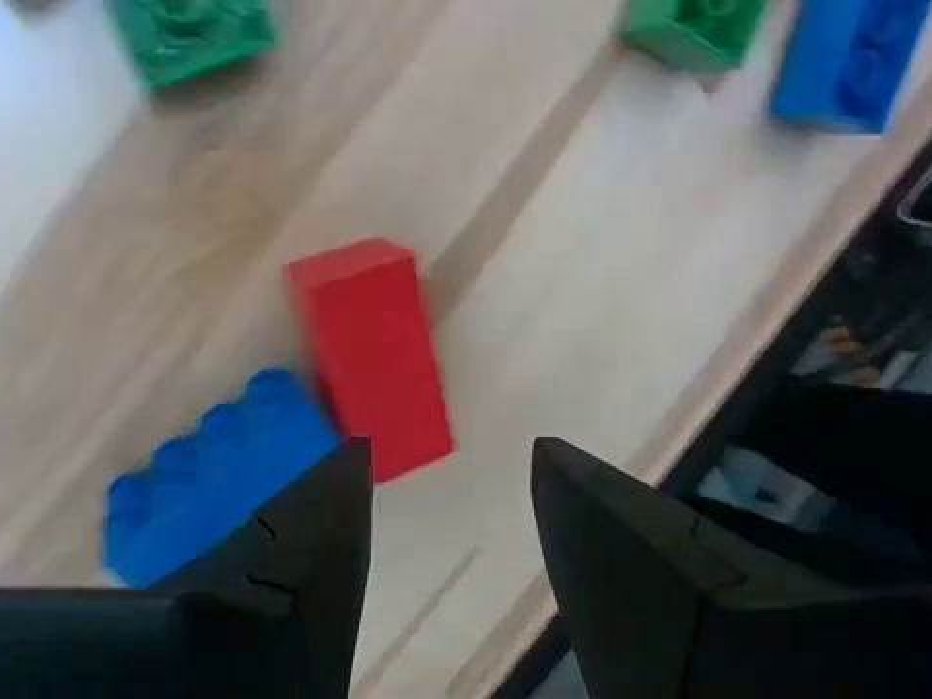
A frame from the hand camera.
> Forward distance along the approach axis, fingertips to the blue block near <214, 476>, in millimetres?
Approx. 40 millimetres.
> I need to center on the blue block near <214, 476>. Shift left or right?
My answer: left.
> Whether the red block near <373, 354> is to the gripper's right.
no
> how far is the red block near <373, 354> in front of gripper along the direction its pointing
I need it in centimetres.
5.7 centimetres in the pointing direction.
